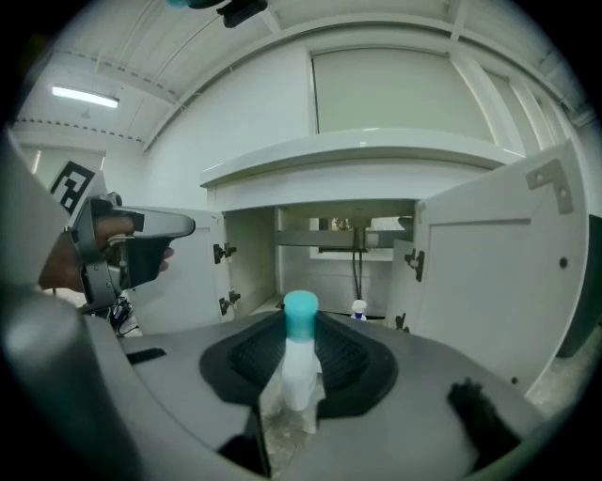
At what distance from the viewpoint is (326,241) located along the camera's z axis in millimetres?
737

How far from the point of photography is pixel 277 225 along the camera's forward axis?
830 mm

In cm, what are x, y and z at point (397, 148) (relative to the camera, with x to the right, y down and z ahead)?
(18.1, -18.0, 21.7)

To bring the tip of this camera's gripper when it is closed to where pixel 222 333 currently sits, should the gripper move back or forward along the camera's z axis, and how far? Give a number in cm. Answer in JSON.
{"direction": "back", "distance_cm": 4.1}

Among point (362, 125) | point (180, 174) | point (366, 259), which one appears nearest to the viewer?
point (366, 259)

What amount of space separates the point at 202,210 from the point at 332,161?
368mm

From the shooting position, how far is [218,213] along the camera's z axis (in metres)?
0.40

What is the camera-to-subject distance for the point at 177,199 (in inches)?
51.56

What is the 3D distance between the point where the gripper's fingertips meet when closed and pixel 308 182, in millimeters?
279

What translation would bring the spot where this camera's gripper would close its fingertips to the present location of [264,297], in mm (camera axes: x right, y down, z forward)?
(-202, 247, 600)

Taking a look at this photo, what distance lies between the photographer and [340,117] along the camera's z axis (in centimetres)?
84.4

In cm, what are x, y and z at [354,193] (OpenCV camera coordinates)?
(10.6, -10.2, 28.3)

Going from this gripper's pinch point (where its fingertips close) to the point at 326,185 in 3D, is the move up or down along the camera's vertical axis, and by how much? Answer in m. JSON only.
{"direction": "up", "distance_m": 0.176}

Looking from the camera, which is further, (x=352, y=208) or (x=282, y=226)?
(x=282, y=226)

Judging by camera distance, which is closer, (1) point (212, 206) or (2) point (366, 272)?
(1) point (212, 206)

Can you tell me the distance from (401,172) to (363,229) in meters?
0.28

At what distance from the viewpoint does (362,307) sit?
13.76 inches

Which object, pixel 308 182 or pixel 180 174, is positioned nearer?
pixel 308 182

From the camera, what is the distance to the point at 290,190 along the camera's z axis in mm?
328

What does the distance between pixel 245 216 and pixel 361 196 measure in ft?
1.53

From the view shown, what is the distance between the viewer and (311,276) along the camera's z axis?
82.5 centimetres

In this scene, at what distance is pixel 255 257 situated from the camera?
0.63 metres

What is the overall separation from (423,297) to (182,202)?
1994 mm

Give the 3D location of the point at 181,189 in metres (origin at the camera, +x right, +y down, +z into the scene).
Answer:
(-1.423, -0.598, 1.276)

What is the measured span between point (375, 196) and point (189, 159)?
1921mm

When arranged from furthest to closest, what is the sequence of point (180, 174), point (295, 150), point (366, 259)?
point (180, 174) → point (366, 259) → point (295, 150)

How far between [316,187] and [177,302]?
0.46 metres
